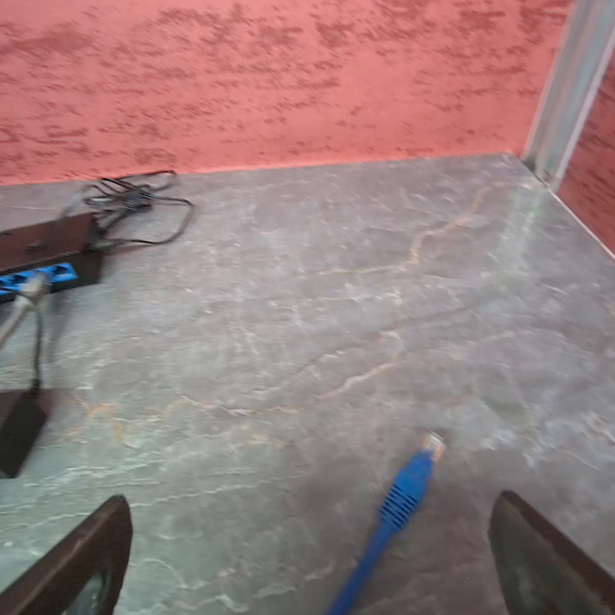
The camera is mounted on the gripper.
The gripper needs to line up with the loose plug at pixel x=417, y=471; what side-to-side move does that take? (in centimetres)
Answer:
5.4 right
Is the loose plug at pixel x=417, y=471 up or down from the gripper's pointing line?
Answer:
down
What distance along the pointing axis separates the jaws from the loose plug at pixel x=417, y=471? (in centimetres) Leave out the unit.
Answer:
6.0
